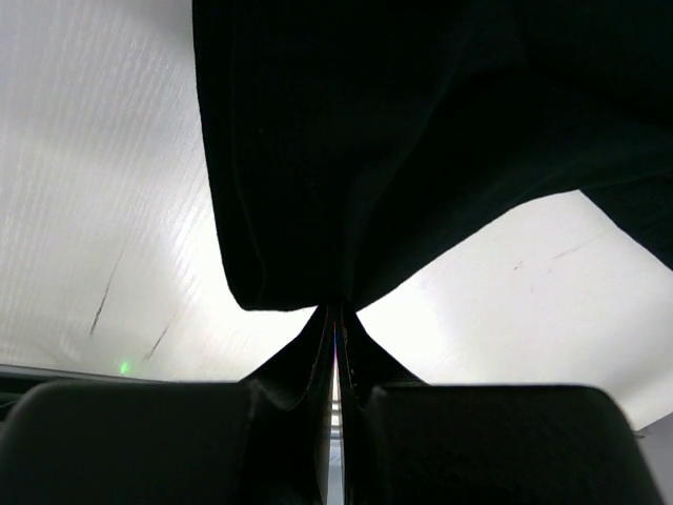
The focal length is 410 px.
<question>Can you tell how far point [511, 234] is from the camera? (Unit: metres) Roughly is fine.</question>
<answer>Roughly 0.27 metres from the viewpoint.</answer>
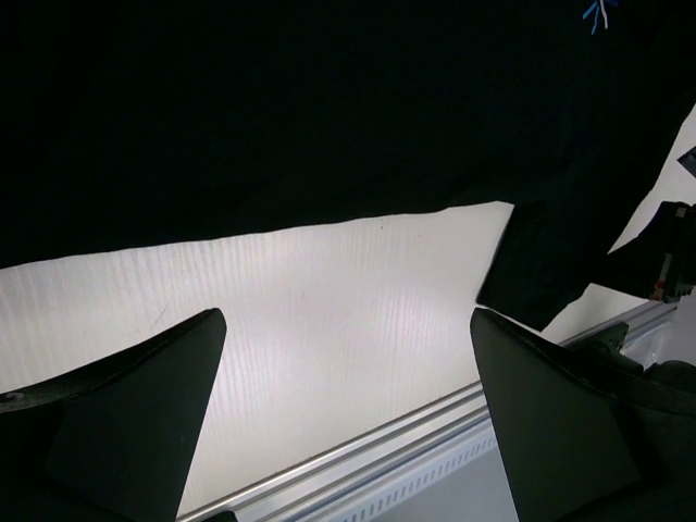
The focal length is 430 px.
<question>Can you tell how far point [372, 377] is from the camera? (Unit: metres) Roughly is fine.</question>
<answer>Roughly 0.36 metres from the viewpoint.</answer>
